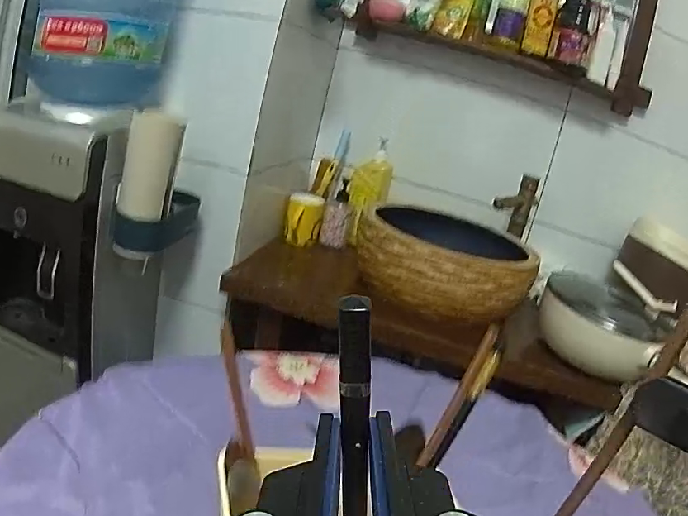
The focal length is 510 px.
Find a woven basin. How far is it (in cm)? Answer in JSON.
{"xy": [449, 270], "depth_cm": 86.7}
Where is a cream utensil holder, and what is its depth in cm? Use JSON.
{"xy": [228, 477], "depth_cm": 27.2}
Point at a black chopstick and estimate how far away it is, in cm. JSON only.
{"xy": [356, 370], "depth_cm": 10.8}
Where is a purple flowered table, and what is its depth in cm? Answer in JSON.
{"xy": [69, 485], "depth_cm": 38.4}
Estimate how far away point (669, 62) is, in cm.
100.9
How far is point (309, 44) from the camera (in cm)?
97.6
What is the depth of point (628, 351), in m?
0.80
